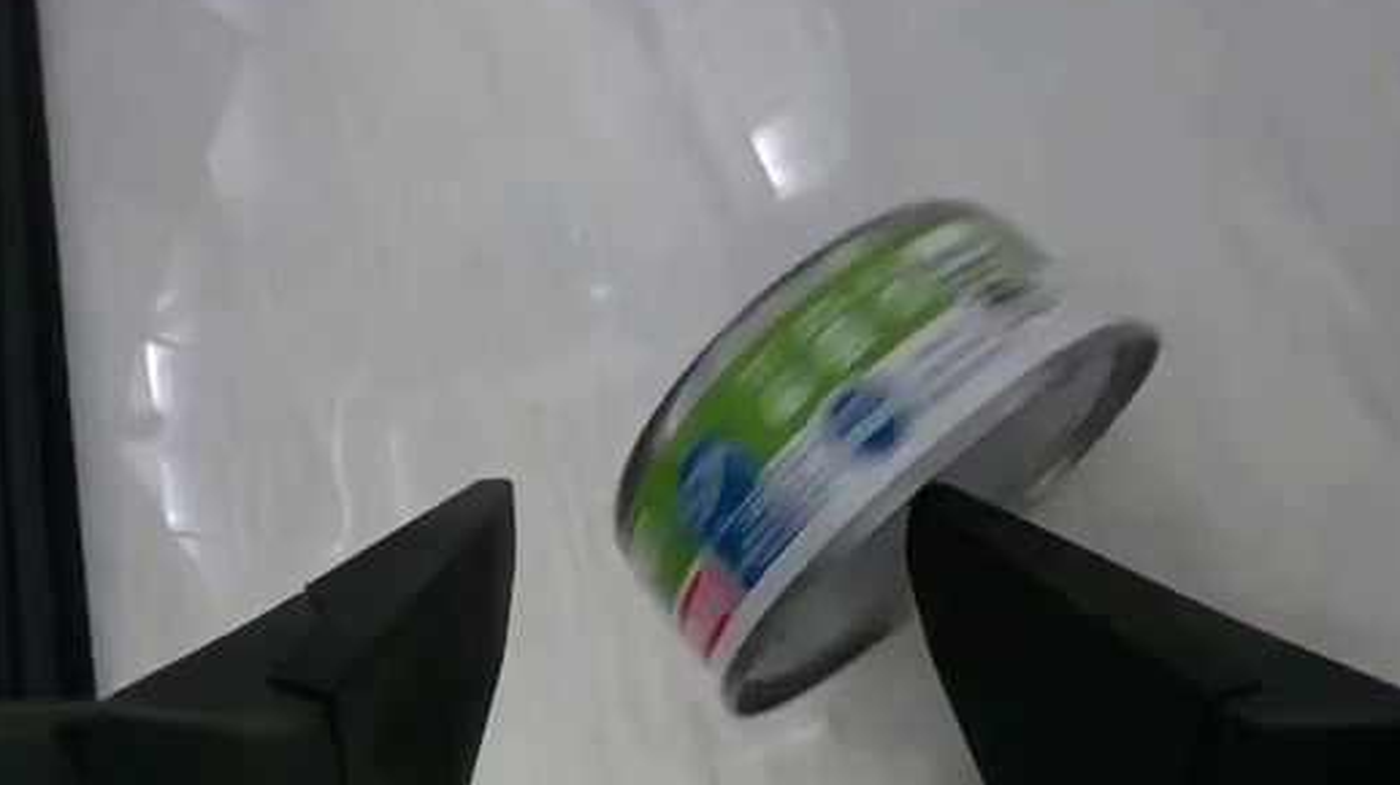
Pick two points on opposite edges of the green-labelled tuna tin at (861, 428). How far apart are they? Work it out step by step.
True span ~ 6.5 cm
Opposite edges: (668, 605), (1046, 260)
Apparent span = sqrt((1046 - 668)**2 + (605 - 260)**2) = 512 px
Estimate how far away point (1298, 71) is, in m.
0.165
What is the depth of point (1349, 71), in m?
0.161
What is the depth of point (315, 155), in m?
0.287
